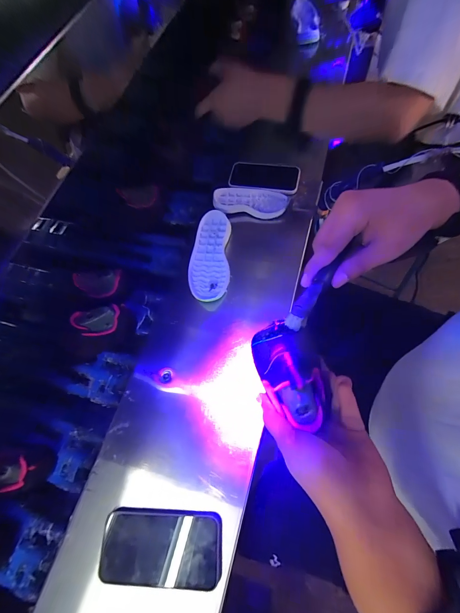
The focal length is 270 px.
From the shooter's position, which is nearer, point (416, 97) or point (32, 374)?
point (416, 97)

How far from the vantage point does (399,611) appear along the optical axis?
0.591ft

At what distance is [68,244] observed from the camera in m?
0.693

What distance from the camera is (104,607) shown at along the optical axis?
0.361 m

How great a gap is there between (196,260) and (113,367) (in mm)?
269

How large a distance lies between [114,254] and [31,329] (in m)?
0.245

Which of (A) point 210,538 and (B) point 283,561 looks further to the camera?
(B) point 283,561

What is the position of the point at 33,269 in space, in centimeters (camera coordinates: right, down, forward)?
(-48.4, -9.0, 67.1)

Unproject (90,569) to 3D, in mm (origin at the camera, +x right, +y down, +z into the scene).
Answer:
(-195, 366, 379)

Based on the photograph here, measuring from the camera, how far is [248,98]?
0.482 meters

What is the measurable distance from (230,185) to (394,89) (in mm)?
325

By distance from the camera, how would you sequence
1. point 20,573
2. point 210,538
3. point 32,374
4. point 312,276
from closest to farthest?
point 312,276 → point 210,538 → point 20,573 → point 32,374

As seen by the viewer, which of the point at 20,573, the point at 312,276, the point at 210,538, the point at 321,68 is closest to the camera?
the point at 312,276

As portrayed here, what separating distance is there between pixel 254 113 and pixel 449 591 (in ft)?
2.144

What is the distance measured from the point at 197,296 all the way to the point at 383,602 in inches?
16.79

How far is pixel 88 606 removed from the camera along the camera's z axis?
36.4 centimetres

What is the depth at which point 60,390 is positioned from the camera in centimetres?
53.1

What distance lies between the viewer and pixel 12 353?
0.582 m

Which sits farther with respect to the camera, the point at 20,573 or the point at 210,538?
the point at 20,573

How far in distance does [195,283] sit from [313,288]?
31.0cm

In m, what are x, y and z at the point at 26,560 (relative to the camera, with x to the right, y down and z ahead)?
(-0.318, 0.397, 0.424)

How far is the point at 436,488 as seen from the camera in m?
0.264

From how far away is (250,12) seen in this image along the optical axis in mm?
980
